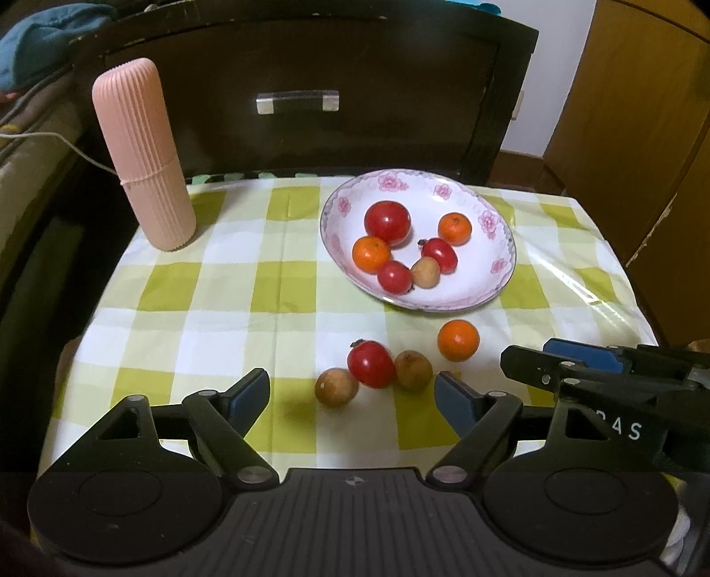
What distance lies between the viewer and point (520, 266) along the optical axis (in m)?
0.317

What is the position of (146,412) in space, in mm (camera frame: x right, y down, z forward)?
(-63, 34, 82)

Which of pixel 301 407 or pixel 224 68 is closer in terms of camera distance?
pixel 301 407

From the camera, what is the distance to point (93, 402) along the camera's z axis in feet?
0.660

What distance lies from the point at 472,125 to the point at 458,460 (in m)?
0.427

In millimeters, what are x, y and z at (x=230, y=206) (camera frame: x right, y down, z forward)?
(-138, -105, 345)

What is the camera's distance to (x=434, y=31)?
26.6cm

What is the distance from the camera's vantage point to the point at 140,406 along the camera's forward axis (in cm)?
7.9

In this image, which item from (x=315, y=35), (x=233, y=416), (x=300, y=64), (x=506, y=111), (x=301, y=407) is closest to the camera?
(x=233, y=416)

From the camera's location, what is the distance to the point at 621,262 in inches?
23.80

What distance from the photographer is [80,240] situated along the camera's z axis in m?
0.314

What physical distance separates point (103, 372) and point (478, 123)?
497mm

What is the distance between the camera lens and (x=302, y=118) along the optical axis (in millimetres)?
346

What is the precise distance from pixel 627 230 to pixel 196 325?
0.858 metres

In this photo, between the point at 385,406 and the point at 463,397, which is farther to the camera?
the point at 385,406

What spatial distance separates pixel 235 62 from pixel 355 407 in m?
0.357

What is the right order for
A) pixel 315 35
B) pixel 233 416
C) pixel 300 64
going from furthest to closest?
pixel 300 64 → pixel 315 35 → pixel 233 416

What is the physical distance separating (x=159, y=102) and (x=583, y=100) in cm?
96.0

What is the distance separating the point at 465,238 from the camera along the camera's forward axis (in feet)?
1.011

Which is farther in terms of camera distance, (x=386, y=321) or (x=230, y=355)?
(x=386, y=321)

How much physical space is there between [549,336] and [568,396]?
0.191 metres

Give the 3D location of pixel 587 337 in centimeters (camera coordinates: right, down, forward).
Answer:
(23.1, 3.6, 26.9)

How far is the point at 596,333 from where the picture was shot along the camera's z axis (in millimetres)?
270
